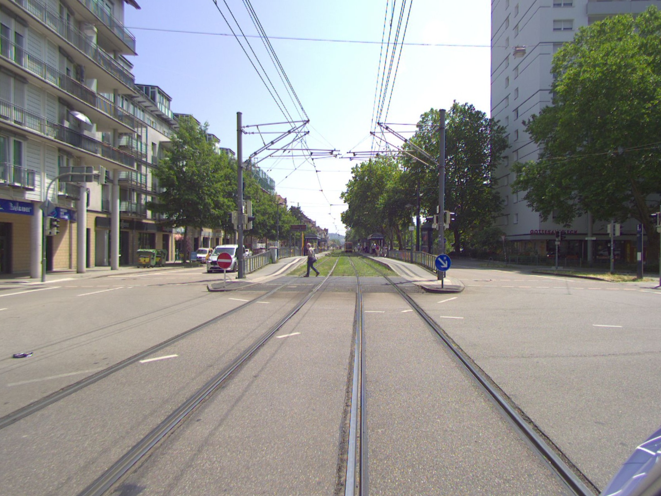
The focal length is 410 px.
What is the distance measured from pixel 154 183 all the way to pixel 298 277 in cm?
2923

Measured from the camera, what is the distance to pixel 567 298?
12.4 meters

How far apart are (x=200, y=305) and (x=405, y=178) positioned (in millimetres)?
56462

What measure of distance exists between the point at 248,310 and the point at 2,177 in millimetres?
16215

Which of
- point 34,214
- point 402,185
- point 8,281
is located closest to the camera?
point 8,281

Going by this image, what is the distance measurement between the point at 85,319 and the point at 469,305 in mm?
9037

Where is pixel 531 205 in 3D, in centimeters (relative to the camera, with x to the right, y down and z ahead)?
(2160, -443, 4495)

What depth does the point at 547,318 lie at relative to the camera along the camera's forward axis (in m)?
8.85

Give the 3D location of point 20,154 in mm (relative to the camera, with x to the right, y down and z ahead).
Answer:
(-15294, -4428, 19894)

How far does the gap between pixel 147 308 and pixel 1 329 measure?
10.0ft

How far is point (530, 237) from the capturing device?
1918 inches

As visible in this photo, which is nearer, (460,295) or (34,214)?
(460,295)

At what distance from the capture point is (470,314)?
9.32 meters

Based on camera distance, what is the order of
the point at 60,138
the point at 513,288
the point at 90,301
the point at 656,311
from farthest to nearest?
the point at 60,138 → the point at 513,288 → the point at 90,301 → the point at 656,311

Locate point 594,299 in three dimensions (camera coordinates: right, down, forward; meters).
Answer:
(7.60, 1.43, 12.11)

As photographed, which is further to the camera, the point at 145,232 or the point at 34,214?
the point at 145,232

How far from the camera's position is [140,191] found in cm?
3987

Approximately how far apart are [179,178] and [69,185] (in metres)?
15.1

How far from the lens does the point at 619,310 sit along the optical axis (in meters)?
10.2

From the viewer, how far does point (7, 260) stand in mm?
24190

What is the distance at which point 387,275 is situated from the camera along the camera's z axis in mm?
22489

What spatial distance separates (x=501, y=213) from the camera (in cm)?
5538
